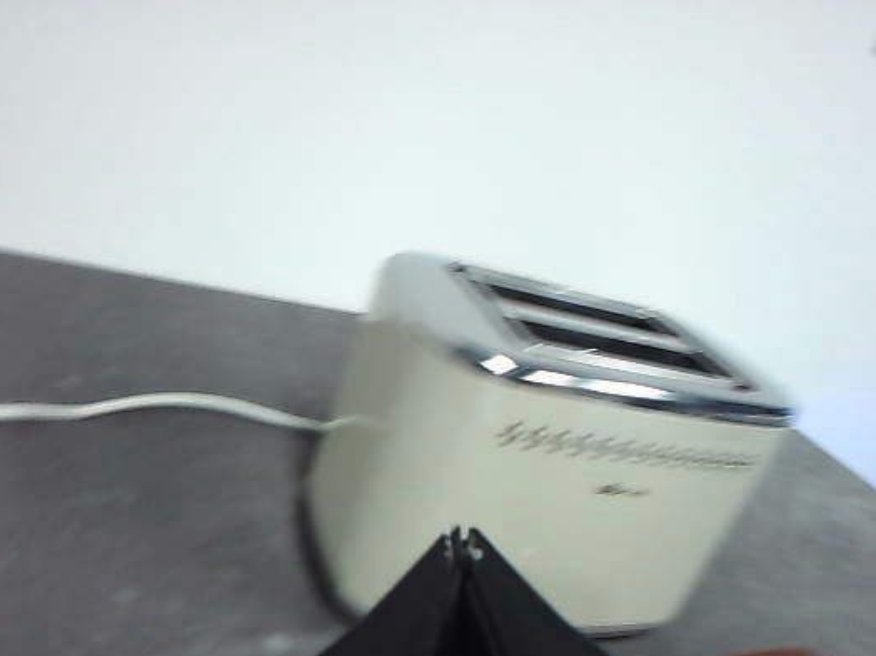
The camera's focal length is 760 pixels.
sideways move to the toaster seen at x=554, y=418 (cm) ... right by 4.4
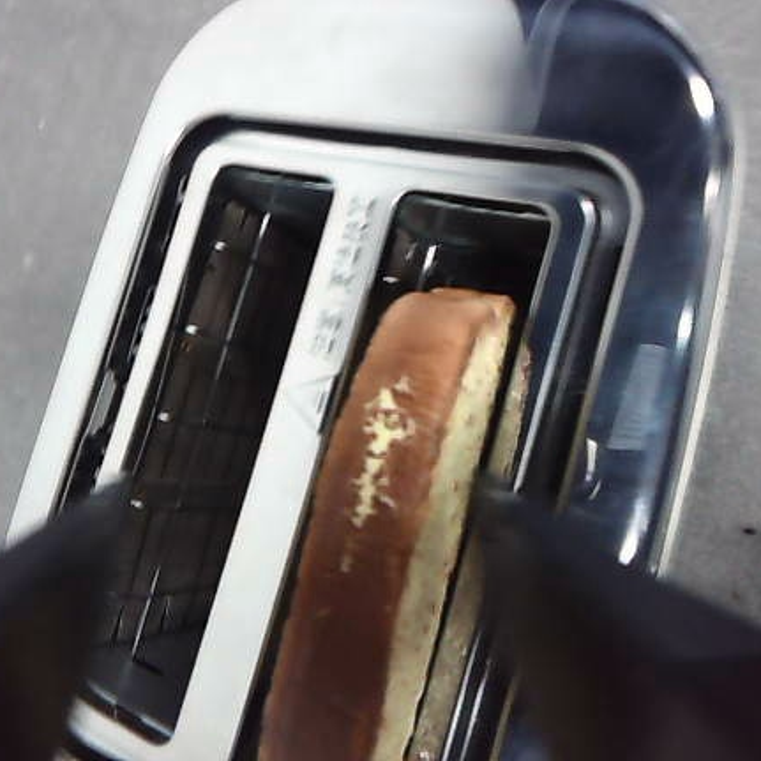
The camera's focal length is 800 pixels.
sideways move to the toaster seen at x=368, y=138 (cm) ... right by 1.6
